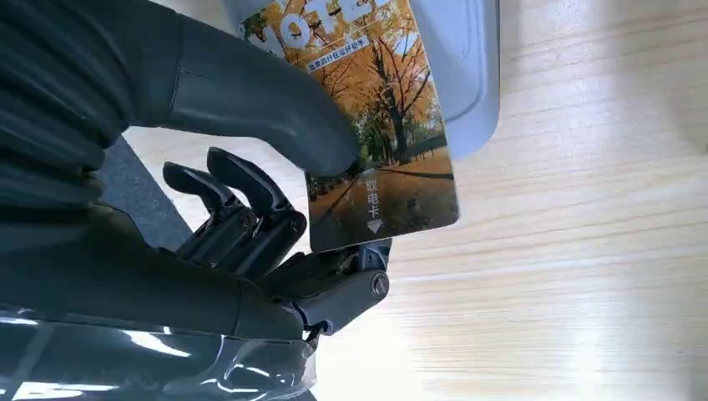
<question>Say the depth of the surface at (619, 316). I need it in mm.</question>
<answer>Around 192 millimeters.</answer>
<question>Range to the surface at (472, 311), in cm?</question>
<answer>Maybe 21.4 centimeters.</answer>
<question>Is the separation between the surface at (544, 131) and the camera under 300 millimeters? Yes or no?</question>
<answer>Yes</answer>
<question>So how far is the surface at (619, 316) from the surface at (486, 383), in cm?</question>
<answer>I'd say 10.4 centimeters.</answer>
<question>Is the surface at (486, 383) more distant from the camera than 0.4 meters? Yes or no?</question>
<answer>No</answer>
